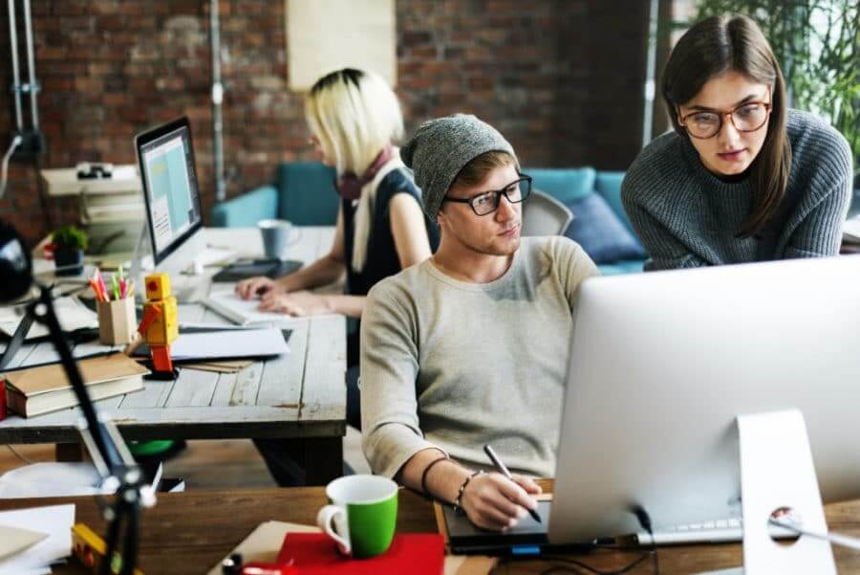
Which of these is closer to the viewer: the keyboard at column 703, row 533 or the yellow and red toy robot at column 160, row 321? the keyboard
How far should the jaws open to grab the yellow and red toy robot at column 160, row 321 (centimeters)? 7.3 cm
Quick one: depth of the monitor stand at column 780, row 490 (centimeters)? 196.9 cm
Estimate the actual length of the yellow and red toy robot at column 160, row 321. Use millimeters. 192 mm
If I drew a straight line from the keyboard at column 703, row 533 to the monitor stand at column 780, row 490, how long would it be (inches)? 9.0 in
